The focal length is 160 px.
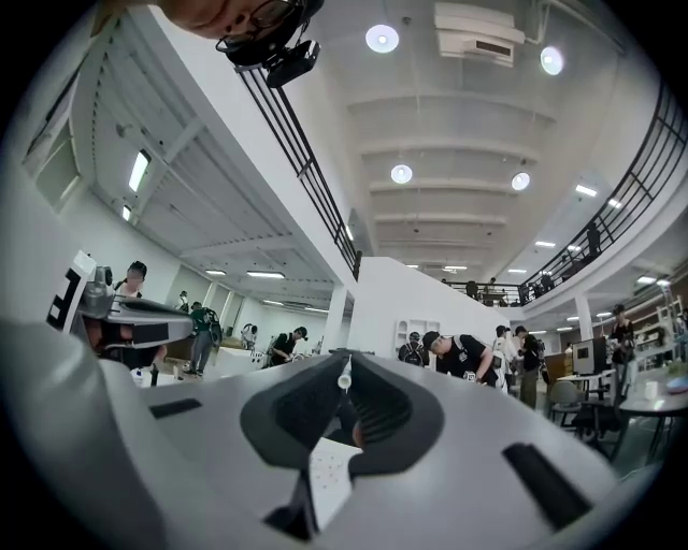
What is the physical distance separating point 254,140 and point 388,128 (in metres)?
4.32

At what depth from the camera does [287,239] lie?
8.611ft

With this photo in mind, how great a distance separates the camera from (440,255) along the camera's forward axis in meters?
8.09

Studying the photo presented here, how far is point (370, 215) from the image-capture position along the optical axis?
242.12 inches

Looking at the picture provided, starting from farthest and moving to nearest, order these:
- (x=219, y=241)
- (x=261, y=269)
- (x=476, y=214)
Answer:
1. (x=476, y=214)
2. (x=261, y=269)
3. (x=219, y=241)

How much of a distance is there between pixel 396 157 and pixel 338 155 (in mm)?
2211

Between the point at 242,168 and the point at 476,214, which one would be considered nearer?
the point at 242,168

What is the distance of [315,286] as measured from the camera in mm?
4471

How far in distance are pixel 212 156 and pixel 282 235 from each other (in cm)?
160.2

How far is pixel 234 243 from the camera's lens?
123.06 inches

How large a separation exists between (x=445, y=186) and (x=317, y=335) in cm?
759.6

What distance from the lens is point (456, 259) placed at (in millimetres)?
8062

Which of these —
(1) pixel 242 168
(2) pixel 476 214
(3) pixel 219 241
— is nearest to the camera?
(1) pixel 242 168

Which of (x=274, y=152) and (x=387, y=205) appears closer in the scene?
(x=274, y=152)

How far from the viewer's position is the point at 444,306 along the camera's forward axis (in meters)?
3.65

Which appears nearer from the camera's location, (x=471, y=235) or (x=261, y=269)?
(x=261, y=269)

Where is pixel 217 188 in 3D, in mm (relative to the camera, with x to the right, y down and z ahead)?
(-1860, -1239, 1824)

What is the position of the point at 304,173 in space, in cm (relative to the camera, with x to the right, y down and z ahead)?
(-64.2, -155.7, 223.7)

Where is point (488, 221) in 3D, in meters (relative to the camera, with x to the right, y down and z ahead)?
(5.870, -2.158, 5.264)

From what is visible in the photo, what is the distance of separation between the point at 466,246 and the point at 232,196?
9.15 m

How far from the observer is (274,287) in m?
5.60

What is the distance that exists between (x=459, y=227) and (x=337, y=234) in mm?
5871

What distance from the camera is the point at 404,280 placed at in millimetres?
4249
